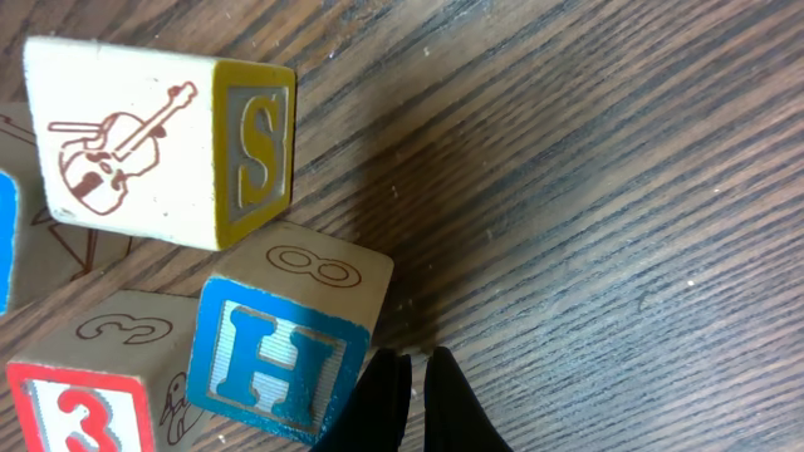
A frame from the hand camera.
Please work out how wide the cream cube near [138, 132] is. (Unit: cm) -> About 3.0 cm.
Please give distance of the red cube near [69, 408] from the blue cube near [279, 358]. (Unit: cm) -> About 4.9 cm.
distance camera the blue cube near [279, 358]
(Unit: cm) -> About 7.2 cm.
distance camera the cream cube near [138, 132]
(Unit: cm) -> About 6.1 cm.
